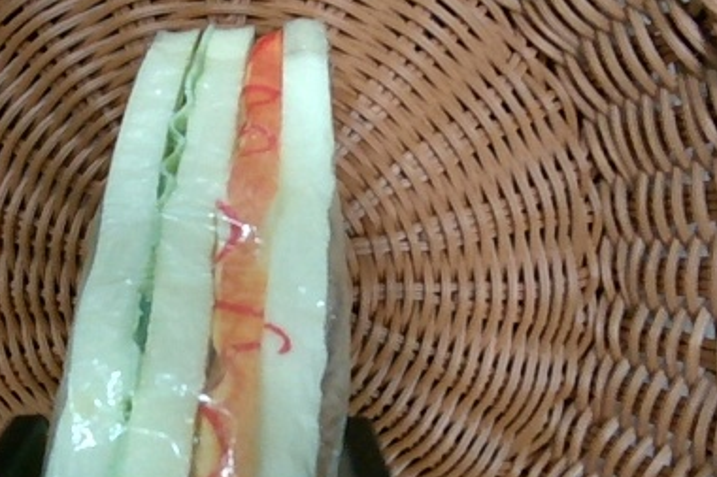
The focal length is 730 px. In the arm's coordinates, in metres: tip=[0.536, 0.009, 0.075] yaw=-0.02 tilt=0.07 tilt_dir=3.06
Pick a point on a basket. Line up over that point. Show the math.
Basket: pixel (548, 127)
Going straight down, the gripper lands at: (196, 445)
Gap right in the picture ≈ 0.094 m
Gap up in the picture ≈ 0.067 m
Picture right, in the arm's axes = (cos(yaw), sin(yaw)) = (cos(-0.02), sin(-0.02)) = (1.000, -0.020)
Picture up, in the arm's axes = (-sin(yaw), cos(yaw)) = (0.020, 1.000)
Move = gap right × picture right + gap up × picture up = 0.094 × (1.000, -0.020) + 0.067 × (0.020, 1.000) = (0.095, 0.065) m
Target = tip + move = (0.536, 0.009) + (0.095, 0.065) = (0.631, 0.074) m
Distance to move = √(0.095² + 0.065²) = 0.115 m
Lined up before the move (within 0.02 m)? 0.115 ≥ 0.02, so no
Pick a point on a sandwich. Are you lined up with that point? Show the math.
Sandwich: pixel (204, 374)
Going straight down, the gripper lands at: (196, 445)
Gap right in the picture ≈ 0.005 m
Gap up in the picture ≈ 0.027 m
Picture right, in the arm's axes = (cos(yaw), sin(yaw)) = (cos(-0.02), sin(-0.02)) = (1.000, -0.020)
Picture up, in the arm's axes = (-sin(yaw), cos(yaw)) = (0.020, 1.000)
Move = gap right × picture right + gap up × picture up = 0.005 × (1.000, -0.020) + 0.027 × (0.020, 1.000) = (0.006, 0.027) m
Target = tip + move = (0.536, 0.009) + (0.006, 0.027) = (0.542, 0.036) m
Distance to move = √(0.006² + 0.027²) = 0.028 m
Lined up (within 0.02 m)? 0.028 ≥ 0.02, so no
